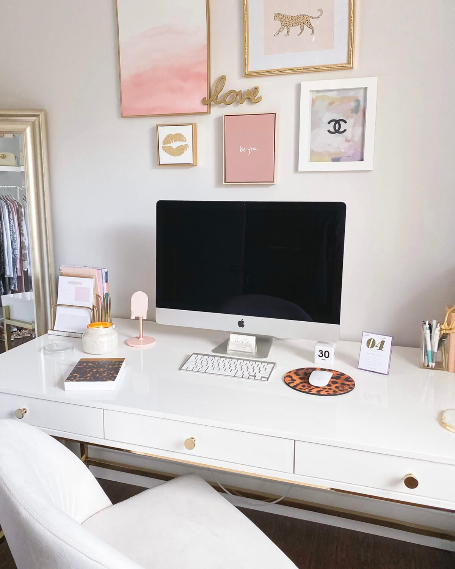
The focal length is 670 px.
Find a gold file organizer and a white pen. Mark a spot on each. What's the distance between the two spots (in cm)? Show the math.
Gold file organizer: at (95, 308), depth ≈ 242.2 cm
White pen: at (428, 342), depth ≈ 207.4 cm
Offset in the image plane ≈ 110.5 cm
Depth offset = 242.2 - 207.4 = 34.8 cm
Straight-line distance = √(offset in the image plane² + depth offset²) = √(110.5² + 34.8²) = 115.9 cm
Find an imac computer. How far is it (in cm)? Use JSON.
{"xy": [252, 267], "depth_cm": 218.2}
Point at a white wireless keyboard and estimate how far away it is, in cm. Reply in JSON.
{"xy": [228, 366], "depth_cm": 208.5}
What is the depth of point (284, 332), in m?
2.141
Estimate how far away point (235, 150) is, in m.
2.361
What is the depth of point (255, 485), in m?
2.525
